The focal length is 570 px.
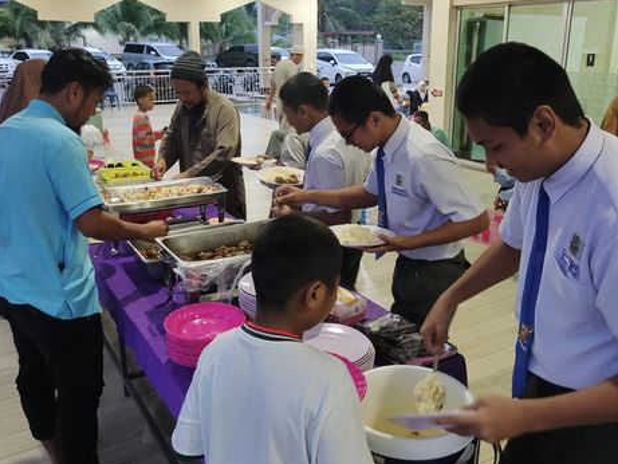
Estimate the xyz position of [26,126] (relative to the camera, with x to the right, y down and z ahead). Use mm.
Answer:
(-801, -299, 1615)

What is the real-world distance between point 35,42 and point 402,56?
1733cm

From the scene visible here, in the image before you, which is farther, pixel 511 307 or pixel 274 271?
pixel 511 307

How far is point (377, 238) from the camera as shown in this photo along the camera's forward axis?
74.9 inches

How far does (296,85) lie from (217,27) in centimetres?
2373

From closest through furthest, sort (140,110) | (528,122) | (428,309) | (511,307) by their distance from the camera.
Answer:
1. (528,122)
2. (428,309)
3. (511,307)
4. (140,110)

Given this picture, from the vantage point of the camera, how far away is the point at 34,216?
166 centimetres

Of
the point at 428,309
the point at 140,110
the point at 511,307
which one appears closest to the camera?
the point at 428,309

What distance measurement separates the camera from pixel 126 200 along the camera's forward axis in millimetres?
2634

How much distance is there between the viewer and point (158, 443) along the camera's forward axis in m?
2.33

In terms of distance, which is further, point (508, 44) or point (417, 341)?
point (417, 341)

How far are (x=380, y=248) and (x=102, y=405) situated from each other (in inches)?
64.3

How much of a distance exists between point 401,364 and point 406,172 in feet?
2.08

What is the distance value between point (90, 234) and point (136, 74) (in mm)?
13726

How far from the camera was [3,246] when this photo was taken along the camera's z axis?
1762mm

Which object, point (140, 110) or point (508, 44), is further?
point (140, 110)

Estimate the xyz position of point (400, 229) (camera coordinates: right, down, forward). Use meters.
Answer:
(0.31, -0.01, 1.97)

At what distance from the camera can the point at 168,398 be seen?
5.32 feet

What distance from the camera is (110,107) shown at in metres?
13.8

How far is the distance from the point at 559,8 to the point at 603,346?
6432 millimetres

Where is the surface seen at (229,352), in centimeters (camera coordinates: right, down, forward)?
(-13, 20, 98)

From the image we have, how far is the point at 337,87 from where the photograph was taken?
191cm

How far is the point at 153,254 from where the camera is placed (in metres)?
2.24
